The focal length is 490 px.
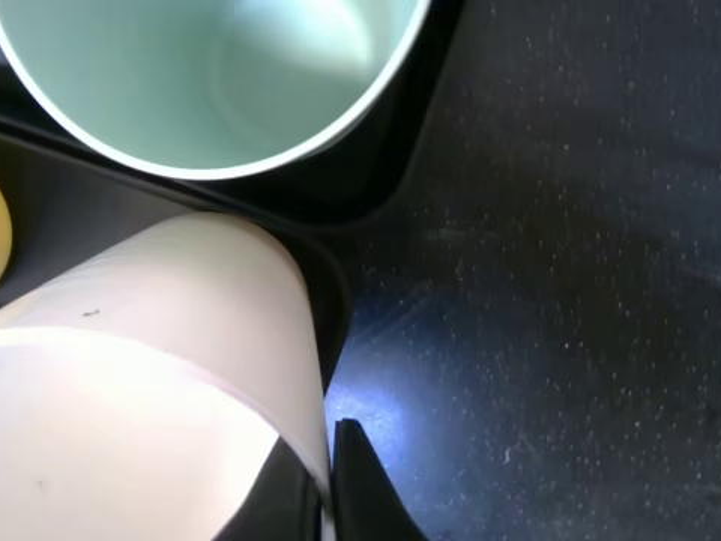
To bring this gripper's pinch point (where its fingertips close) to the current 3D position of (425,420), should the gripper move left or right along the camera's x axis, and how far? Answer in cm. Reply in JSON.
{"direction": "right", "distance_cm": 2.8}

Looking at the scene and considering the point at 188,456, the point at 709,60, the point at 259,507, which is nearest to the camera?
the point at 259,507

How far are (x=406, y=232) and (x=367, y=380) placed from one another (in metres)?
0.052

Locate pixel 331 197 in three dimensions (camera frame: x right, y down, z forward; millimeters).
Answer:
(-10, -24, 160)

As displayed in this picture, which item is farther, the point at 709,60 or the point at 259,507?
the point at 709,60

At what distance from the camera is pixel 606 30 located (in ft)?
0.496

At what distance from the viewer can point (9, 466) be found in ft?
0.306

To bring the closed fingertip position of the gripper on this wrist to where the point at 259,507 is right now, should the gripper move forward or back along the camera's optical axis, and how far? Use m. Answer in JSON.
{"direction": "back", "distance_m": 0.029}

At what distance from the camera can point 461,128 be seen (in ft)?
0.511

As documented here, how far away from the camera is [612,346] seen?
165 mm

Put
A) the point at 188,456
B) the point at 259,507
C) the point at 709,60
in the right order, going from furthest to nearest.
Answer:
the point at 709,60, the point at 188,456, the point at 259,507

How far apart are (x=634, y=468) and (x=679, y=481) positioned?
0.051 feet

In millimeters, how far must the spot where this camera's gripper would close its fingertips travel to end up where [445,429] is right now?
83

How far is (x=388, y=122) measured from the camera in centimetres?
15.6

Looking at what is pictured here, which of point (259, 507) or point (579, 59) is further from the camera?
point (579, 59)

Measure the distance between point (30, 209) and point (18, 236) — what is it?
0.037 feet

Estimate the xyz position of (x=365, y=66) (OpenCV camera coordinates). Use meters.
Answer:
(0.001, -0.063, 0.153)

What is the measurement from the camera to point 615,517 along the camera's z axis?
17.2cm

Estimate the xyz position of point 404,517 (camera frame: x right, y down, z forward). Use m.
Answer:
(0.006, 0.034, 0.068)

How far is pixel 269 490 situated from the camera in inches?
2.82

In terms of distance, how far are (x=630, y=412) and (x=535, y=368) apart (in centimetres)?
3.5

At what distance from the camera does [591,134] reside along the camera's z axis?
155mm

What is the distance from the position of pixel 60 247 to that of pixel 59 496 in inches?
3.84

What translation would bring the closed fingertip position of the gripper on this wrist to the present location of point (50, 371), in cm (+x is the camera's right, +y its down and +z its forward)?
(-6.1, -1.4, 0.4)

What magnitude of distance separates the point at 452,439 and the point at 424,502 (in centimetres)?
2.6

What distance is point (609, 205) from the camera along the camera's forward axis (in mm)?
158

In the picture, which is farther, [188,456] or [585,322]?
[585,322]
